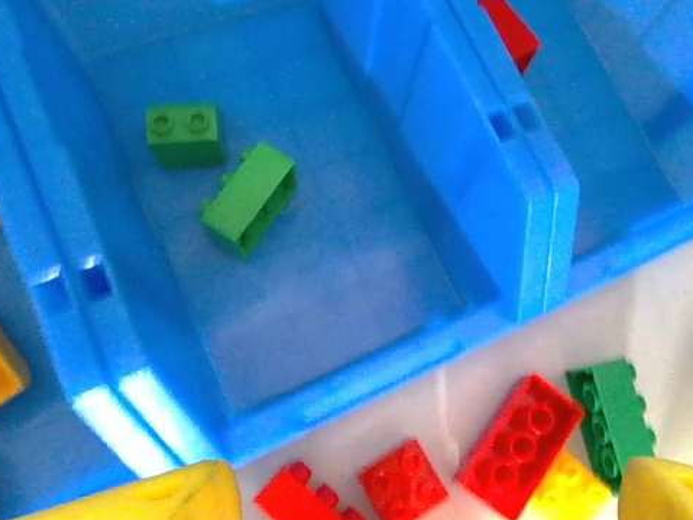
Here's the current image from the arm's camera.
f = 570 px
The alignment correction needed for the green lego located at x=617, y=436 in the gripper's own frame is 89 mm to the right and 110 mm down.
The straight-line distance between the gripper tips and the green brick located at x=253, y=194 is 200 mm.
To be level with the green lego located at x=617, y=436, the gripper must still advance 138 mm.
